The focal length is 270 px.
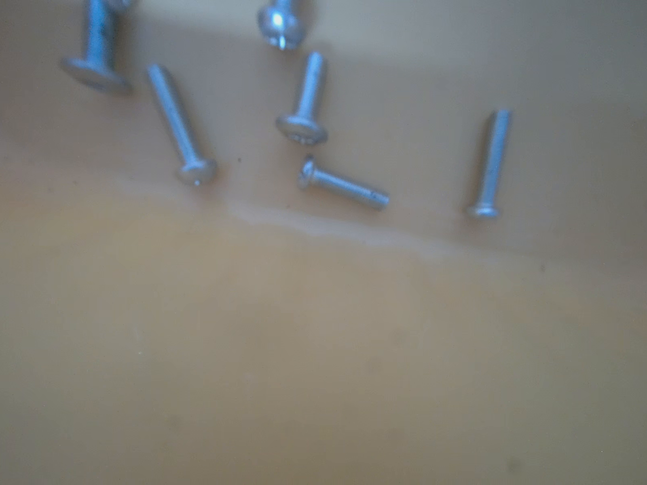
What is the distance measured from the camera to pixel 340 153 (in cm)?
7.3

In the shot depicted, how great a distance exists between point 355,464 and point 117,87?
0.383 feet

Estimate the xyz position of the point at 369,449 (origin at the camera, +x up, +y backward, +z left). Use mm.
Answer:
(-62, -84, -15)

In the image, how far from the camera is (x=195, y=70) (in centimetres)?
6.9

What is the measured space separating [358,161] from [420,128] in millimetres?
17

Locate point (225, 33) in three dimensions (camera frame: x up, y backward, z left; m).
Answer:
(0.046, -0.067, 0.023)

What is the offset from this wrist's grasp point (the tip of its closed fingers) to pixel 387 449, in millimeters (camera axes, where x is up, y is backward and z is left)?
(-7, 8, -21)

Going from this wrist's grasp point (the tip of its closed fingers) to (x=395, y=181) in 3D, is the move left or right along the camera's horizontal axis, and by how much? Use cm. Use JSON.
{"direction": "right", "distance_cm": 2.0}

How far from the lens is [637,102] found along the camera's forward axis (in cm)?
6.9

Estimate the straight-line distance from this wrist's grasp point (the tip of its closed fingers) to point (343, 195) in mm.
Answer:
70

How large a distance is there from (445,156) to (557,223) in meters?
0.037

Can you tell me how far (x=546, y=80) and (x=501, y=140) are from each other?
0.62 inches

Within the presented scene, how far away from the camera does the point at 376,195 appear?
74 mm

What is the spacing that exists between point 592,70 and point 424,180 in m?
0.044

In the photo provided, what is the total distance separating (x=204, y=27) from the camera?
6.6 cm

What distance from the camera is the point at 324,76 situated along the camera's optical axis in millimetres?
68

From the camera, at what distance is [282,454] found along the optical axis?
8.4 centimetres

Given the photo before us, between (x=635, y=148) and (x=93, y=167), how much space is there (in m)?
0.141

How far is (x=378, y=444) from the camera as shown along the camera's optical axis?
0.279 ft

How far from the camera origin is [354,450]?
84 mm

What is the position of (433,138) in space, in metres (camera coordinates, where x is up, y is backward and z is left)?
(0.025, -0.072, -0.028)
